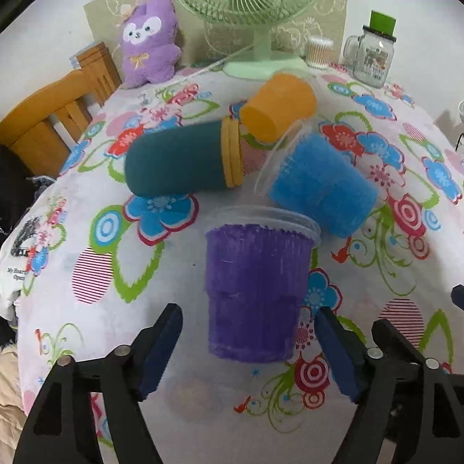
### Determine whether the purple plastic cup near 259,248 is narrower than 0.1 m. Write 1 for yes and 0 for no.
1

